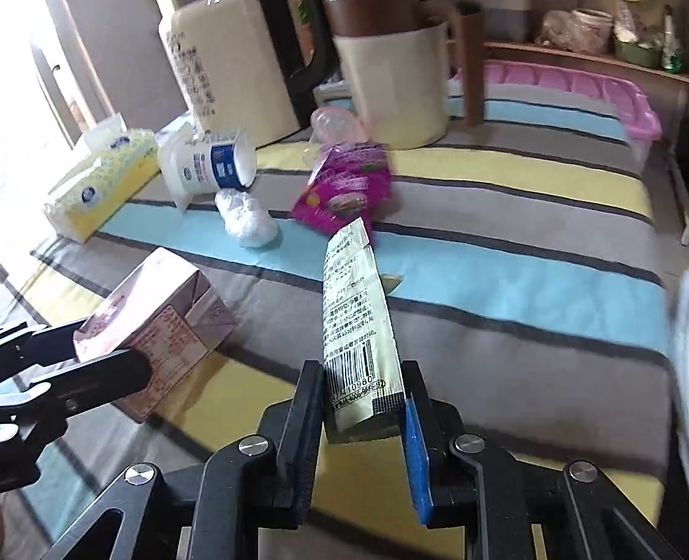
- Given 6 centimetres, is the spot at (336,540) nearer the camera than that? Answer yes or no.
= No
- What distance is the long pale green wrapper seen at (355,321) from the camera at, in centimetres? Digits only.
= 12.2
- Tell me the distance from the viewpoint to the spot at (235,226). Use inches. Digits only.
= 8.8
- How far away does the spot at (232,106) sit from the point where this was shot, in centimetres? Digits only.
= 31.9
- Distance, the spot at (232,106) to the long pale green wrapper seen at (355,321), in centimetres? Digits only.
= 28.6
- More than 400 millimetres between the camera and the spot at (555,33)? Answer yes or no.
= Yes
